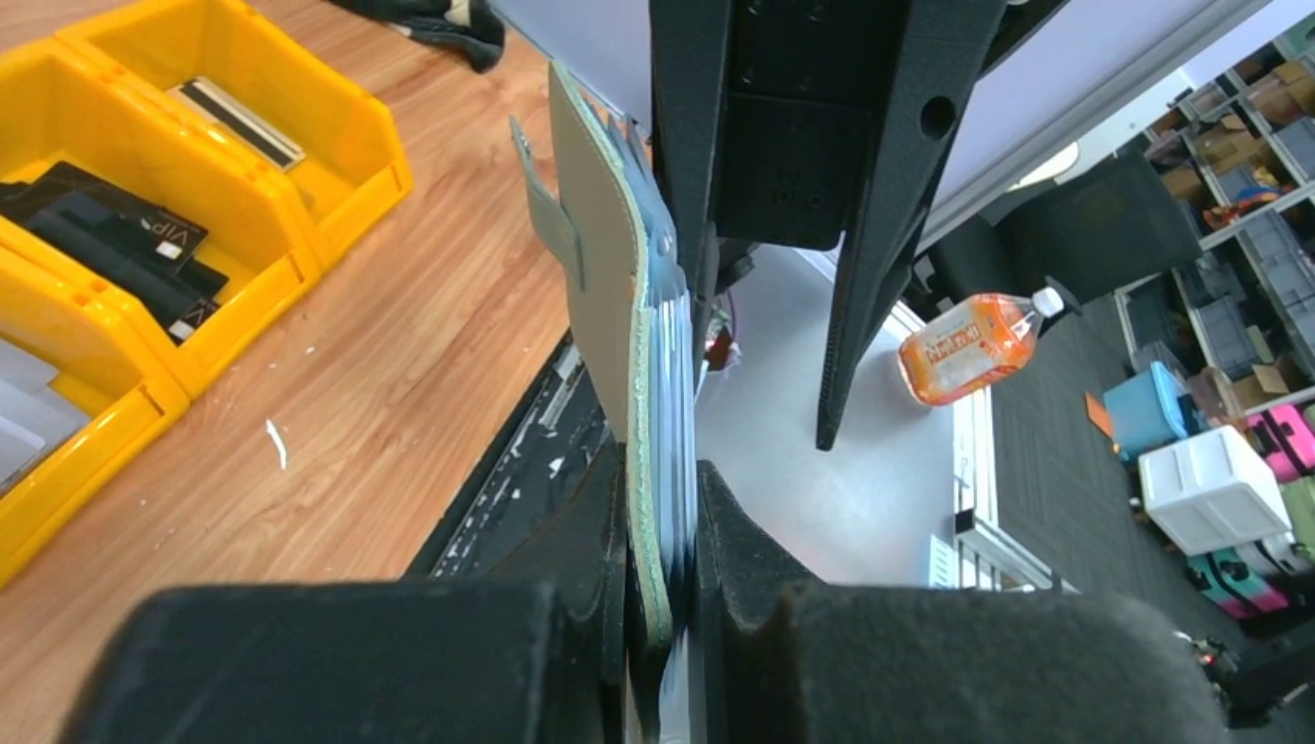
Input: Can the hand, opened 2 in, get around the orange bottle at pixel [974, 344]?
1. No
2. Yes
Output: 1
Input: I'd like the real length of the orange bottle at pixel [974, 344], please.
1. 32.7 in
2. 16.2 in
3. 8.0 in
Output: 3
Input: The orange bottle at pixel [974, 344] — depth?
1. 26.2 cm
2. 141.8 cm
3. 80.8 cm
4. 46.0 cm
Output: 3
